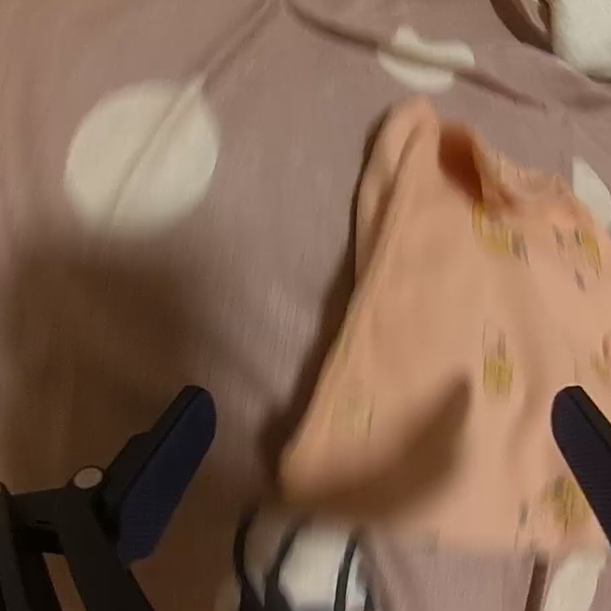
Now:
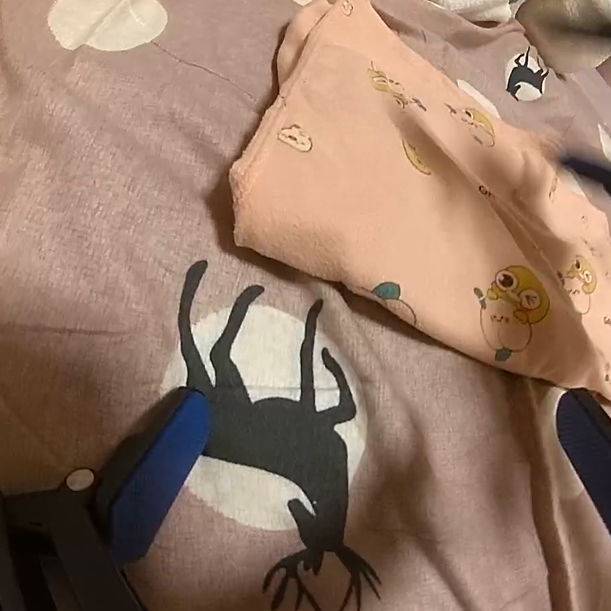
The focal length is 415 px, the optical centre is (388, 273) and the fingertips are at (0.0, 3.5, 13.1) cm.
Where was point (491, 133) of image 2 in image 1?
[597, 264]
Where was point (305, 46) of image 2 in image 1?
[392, 196]
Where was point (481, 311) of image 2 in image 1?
[518, 527]
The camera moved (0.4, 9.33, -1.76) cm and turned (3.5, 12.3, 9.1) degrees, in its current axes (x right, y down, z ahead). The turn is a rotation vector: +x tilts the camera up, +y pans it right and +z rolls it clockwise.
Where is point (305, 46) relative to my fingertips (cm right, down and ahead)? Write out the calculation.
Same point in image 1: (392, 196)
Lens distortion: too large to triangulate
Depth by eye ~ 17.5 cm
Right of the camera ~ -4.0 cm
Down from the camera ~ -10.9 cm
From the fingertips = (right, down, depth) - fingertips = (-4.0, -10.9, 17.5) - (0.0, 3.5, 13.1) = (-4.0, -14.4, 4.4) cm
Would closing now pinch that exact spot? no
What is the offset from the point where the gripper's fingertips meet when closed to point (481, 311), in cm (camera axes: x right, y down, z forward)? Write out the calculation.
Same point in image 1: (518, 527)
Lens distortion: too large to triangulate
Depth by eye ~ 16.7 cm
Right of the camera = (x - centre x) * depth / focal length = (481 - 388) * 16.7 / 415 = 3.7 cm
Down from the camera = (y - centre y) * depth / focal length = (311 - 273) * 16.7 / 415 = 1.5 cm
From the fingertips = (right, down, depth) - fingertips = (3.7, 1.5, 16.7) - (0.0, 3.5, 13.1) = (3.7, -2.0, 3.6) cm
Would closing now pinch that exact spot? no
